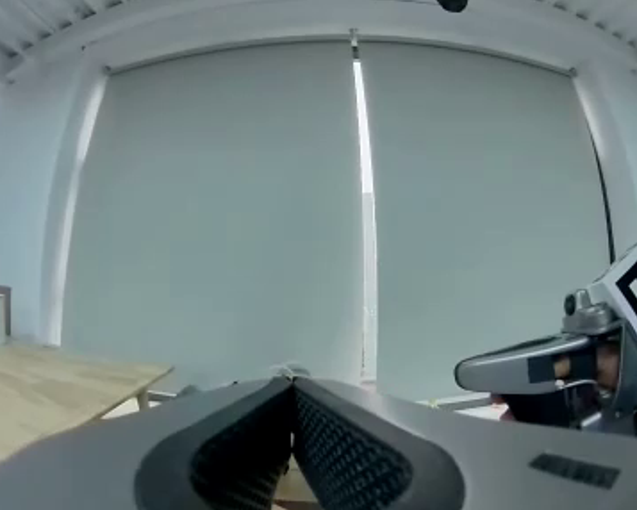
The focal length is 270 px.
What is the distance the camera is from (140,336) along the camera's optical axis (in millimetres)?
1217

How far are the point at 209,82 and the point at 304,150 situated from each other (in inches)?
29.76

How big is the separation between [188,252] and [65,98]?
1.39 m

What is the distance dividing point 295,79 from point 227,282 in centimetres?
119.4

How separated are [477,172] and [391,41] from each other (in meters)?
0.96

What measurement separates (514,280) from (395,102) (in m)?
1.13

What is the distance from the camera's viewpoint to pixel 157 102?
1.33 m

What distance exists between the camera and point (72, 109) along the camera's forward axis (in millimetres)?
1149

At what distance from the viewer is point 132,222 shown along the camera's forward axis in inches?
49.92

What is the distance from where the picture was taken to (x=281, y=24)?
129.7 centimetres

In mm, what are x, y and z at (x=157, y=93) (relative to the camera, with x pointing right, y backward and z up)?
(-985, -1340, 1017)

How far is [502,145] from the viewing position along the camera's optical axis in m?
1.33

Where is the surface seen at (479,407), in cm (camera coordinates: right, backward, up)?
(84.3, -121.2, -78.8)

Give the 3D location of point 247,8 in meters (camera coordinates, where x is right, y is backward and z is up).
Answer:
(-0.382, -1.195, 1.460)

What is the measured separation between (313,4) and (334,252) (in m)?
1.45

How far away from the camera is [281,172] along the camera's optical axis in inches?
51.51

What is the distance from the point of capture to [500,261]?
126.6 centimetres

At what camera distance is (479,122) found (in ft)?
4.41
